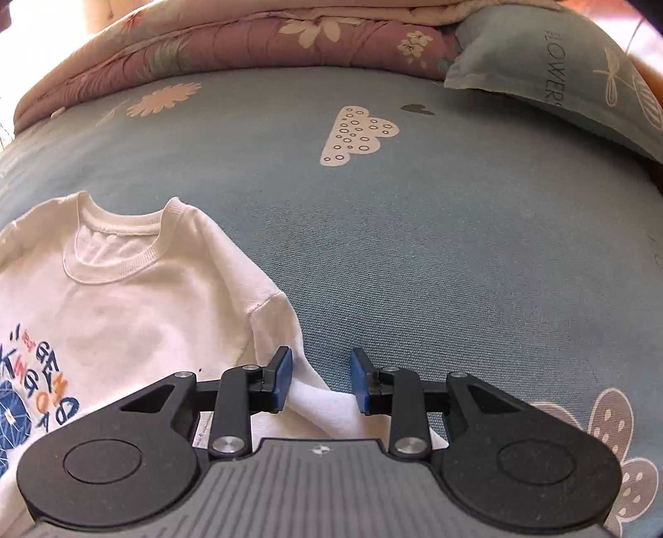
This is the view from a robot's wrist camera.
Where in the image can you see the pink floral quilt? (248, 45)
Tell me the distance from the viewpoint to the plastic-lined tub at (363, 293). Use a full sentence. I don't see a plastic-lined tub.
